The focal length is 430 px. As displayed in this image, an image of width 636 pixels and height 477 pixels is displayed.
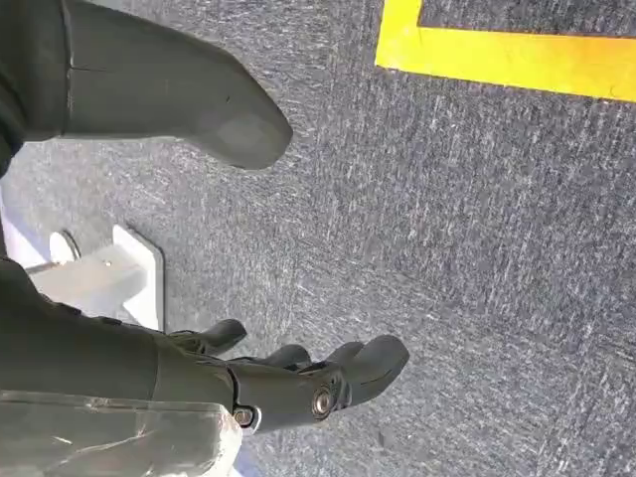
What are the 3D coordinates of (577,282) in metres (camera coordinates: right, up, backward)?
(0.332, -0.057, -0.571)

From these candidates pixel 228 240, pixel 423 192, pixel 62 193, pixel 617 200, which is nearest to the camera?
pixel 617 200

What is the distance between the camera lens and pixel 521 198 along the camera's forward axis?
591mm

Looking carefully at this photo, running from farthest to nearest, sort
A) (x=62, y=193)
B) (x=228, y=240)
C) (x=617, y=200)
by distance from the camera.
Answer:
(x=62, y=193) → (x=228, y=240) → (x=617, y=200)

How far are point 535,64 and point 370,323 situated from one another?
49.2 cm

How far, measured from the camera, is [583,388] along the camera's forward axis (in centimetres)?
59.7

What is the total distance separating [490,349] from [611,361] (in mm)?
152

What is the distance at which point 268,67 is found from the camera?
83.4 cm

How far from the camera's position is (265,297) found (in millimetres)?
1006

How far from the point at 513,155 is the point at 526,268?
156mm

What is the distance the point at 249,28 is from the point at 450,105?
1.485 feet

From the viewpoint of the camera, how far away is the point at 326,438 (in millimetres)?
972

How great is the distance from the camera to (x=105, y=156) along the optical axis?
139.1 cm

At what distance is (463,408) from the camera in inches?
28.43

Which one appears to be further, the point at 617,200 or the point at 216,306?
the point at 216,306

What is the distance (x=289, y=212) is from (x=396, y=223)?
250mm

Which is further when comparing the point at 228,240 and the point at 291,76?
the point at 228,240

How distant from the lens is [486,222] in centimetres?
62.9

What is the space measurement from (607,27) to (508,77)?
10.9 centimetres

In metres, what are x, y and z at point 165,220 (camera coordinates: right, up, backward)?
(-0.445, 0.054, -1.225)

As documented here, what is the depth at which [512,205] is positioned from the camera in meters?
0.600

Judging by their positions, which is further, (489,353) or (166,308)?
(166,308)

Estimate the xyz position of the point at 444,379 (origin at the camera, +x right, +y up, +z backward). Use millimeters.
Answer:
(211, -236, -733)
